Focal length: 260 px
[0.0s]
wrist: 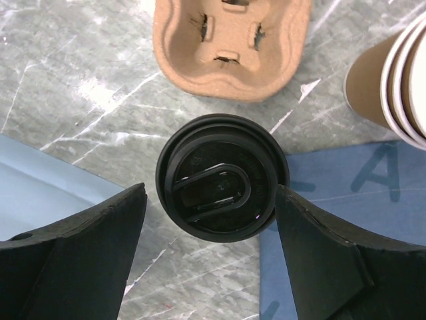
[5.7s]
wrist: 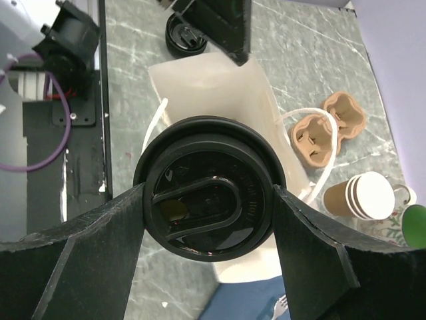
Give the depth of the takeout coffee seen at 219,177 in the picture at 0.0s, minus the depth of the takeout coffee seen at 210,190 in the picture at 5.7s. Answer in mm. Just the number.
26
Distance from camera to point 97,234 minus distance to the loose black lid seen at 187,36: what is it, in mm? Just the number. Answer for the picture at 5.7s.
-460
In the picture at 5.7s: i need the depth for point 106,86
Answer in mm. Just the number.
506
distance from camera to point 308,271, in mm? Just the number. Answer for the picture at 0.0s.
94
